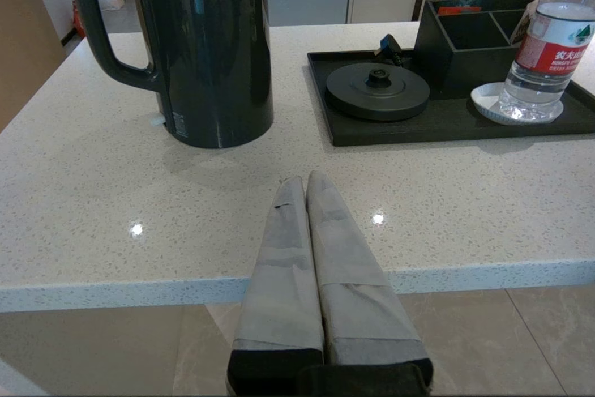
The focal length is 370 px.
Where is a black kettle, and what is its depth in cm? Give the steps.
Position in the image: (206, 74)
Edges: (107, 74), (270, 74)
Span in the image = 270 - 107 = 163 px
Actual span ~ 16.8 cm
Depth = focal length * actual span / span in the image = 370 * 16.8 / 163 = 38.1 cm
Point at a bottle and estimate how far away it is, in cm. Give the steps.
Position in the image: (566, 18)
Edges: (523, 40), (576, 65)
Span in the image = sqrt((576 - 523)**2 + (65 - 40)**2) = 59 px
Actual span ~ 6.3 cm
Depth = focal length * actual span / span in the image = 370 * 6.3 / 59 = 39.5 cm
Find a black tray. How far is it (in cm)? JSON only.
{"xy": [450, 120], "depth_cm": 46.9}
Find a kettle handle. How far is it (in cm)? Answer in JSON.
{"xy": [143, 78], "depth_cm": 36.3}
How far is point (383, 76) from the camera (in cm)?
48.6
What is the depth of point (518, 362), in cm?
108.9
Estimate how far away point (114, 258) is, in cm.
32.8
